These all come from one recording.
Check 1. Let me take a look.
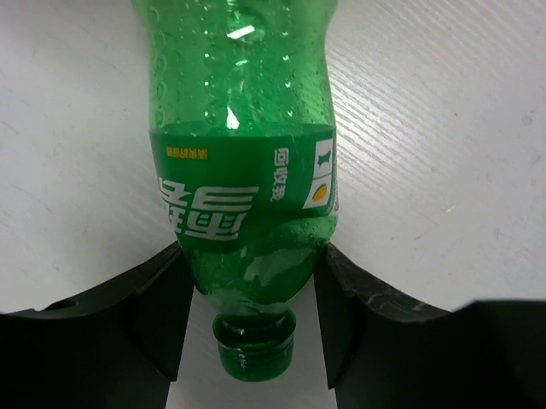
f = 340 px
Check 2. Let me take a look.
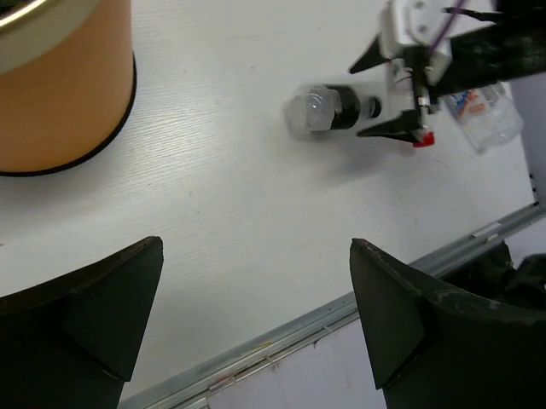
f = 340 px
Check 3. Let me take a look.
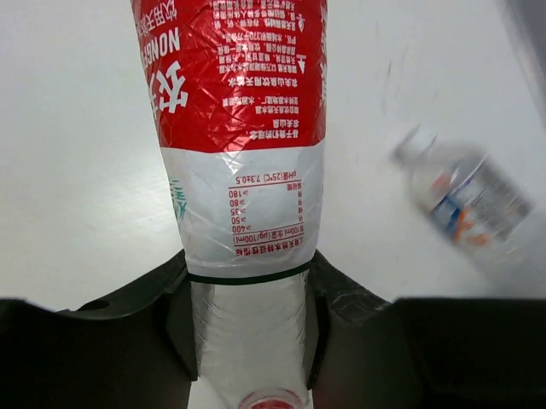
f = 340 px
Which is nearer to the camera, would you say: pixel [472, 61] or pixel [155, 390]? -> Looks like pixel [155, 390].
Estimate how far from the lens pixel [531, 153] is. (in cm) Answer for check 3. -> Pixel [531, 153] sits about 39.9 cm away.
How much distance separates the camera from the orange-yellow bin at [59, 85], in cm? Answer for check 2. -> Close to 19.2 cm.
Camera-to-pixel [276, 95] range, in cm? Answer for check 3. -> The camera is 8.3 cm from pixel [276, 95].
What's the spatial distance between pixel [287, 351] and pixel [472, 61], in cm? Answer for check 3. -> That's roughly 44.2 cm.
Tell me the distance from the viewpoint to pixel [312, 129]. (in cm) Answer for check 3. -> 9.1 cm.
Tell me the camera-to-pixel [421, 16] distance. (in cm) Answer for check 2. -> Around 26.6 cm.
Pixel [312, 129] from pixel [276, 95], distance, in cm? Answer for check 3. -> About 1.5 cm.
